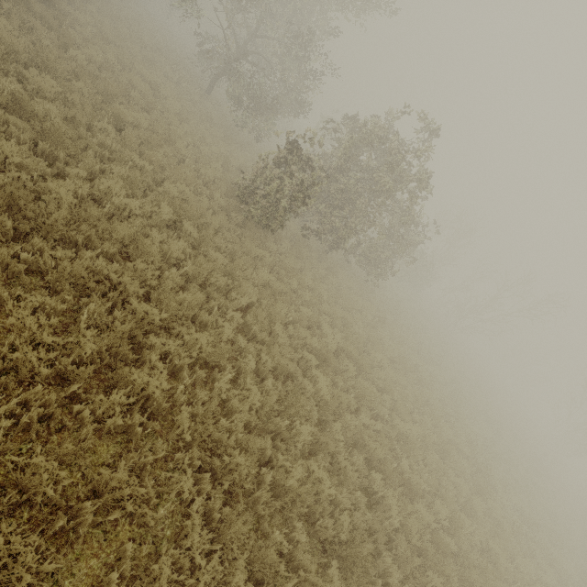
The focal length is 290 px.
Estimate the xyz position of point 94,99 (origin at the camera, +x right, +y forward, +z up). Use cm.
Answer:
(-591, 870, 575)

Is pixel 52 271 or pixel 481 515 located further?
pixel 481 515

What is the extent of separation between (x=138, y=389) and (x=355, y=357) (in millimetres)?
7454

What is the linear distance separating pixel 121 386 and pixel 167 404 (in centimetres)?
80

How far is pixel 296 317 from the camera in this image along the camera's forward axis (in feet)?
30.4

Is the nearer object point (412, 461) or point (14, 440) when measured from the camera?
point (14, 440)

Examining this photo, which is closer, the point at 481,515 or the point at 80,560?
the point at 80,560

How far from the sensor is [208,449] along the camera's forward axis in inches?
188

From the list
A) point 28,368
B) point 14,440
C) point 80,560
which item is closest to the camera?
point 80,560

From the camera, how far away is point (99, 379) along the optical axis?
168 inches

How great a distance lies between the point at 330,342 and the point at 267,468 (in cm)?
475

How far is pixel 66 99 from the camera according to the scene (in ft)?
25.8

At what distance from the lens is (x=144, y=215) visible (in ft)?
23.5

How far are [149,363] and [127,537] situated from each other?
6.97 feet

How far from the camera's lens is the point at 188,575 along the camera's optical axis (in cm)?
338

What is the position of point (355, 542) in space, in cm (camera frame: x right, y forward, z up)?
(108, 512, -434)

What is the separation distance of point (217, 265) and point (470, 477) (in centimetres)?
1208

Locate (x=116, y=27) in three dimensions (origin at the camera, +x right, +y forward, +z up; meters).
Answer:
(-9.23, 15.35, 13.94)

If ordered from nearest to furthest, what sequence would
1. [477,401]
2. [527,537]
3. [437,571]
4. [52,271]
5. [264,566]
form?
[264,566]
[52,271]
[437,571]
[527,537]
[477,401]

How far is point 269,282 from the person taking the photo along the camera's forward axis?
30.1 ft

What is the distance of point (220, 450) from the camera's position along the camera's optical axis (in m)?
4.54

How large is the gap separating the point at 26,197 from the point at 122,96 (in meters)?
8.24

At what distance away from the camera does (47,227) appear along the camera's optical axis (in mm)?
4938
